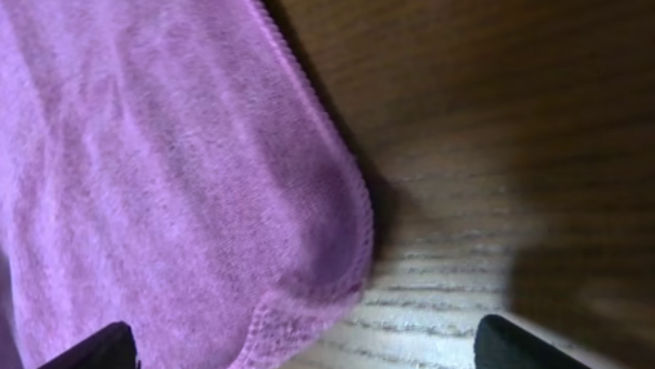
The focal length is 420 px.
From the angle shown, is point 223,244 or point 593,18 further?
point 223,244

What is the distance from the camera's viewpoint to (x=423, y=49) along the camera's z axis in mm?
110

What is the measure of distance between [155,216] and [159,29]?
7.4cm

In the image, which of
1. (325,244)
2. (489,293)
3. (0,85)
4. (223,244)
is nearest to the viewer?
(489,293)

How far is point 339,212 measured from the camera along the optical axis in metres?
0.127

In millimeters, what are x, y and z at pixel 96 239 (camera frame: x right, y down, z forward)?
(-113, 27, 196)

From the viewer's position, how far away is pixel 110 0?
0.170 metres

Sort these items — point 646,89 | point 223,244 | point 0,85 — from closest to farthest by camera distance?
point 646,89 < point 223,244 < point 0,85

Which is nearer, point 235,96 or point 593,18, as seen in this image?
point 593,18

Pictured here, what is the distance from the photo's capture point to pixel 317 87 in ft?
0.418

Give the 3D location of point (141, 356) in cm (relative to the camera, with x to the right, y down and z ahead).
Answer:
(-8.8, 8.1, 18.8)

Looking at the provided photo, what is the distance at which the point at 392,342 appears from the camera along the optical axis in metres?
0.124

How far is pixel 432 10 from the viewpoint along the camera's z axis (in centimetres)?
10.8

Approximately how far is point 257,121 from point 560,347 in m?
0.105

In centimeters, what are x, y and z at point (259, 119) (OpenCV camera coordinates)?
(-2.3, -2.1, 13.8)

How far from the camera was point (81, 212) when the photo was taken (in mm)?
199

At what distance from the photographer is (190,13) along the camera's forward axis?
5.81 inches

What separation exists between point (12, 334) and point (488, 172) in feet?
0.980

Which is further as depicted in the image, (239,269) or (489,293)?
(239,269)

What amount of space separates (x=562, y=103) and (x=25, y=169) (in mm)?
259

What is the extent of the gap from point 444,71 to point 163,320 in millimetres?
151

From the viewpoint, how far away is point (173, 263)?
168 millimetres

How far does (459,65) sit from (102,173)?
161 mm
